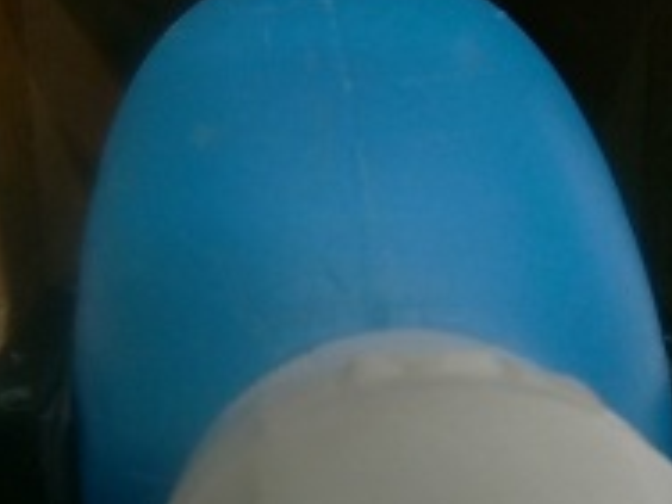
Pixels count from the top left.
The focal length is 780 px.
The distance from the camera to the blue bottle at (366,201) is 82 millimetres.
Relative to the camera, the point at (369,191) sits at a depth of 83 millimetres.
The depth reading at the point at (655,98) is 120 millimetres.
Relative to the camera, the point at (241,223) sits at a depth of 82 millimetres.
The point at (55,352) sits 94 millimetres from the camera.
